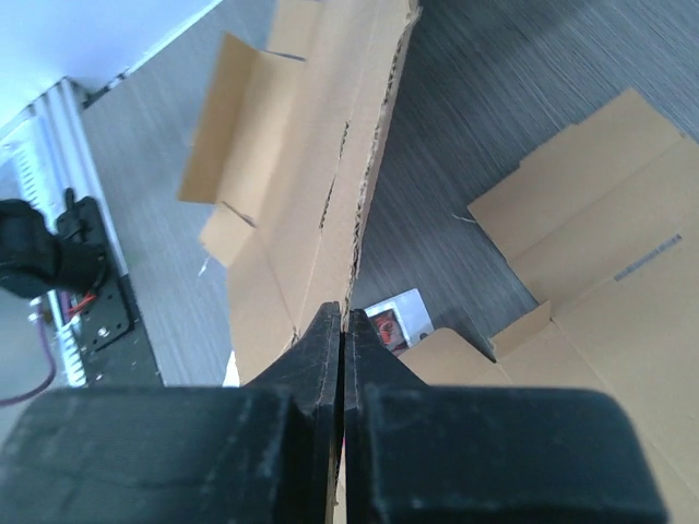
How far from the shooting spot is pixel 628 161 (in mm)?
363

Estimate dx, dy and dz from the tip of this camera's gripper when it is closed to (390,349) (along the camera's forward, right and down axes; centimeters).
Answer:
(25.3, 4.0, 6.5)

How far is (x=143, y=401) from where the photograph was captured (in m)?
0.034

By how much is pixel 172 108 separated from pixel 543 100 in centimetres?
44.3

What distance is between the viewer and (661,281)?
341 mm

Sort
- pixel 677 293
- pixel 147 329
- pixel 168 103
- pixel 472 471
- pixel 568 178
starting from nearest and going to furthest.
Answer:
pixel 472 471
pixel 677 293
pixel 568 178
pixel 147 329
pixel 168 103

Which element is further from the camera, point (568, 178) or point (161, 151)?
point (161, 151)

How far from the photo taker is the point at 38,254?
43.0 centimetres

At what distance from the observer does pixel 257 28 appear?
1.728ft

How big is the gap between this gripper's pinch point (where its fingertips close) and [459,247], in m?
0.272

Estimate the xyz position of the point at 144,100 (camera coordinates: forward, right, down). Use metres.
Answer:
(0.570, -0.278, -0.216)

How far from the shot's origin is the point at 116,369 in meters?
0.505

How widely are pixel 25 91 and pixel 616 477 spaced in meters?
0.824

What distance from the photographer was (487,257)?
0.390 m

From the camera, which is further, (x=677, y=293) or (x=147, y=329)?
(x=147, y=329)

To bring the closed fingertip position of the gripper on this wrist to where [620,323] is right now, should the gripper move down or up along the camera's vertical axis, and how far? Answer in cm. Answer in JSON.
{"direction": "down", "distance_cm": 3.3}

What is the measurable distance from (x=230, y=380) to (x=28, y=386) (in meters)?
0.308

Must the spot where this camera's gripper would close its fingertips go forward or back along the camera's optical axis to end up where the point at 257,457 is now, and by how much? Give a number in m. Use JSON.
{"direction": "back", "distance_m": 0.117}

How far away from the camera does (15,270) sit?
41.6cm

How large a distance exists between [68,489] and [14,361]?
2.271 feet

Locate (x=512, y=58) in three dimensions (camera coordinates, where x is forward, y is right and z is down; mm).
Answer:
(413, 157, -198)

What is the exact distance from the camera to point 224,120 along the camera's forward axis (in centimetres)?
47.6

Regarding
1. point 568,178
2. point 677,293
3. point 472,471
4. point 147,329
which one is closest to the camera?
point 472,471

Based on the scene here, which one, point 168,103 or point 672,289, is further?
point 168,103

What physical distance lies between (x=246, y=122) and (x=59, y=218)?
304mm

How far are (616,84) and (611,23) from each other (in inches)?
2.42

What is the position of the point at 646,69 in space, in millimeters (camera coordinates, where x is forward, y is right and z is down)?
(372, 259, -169)
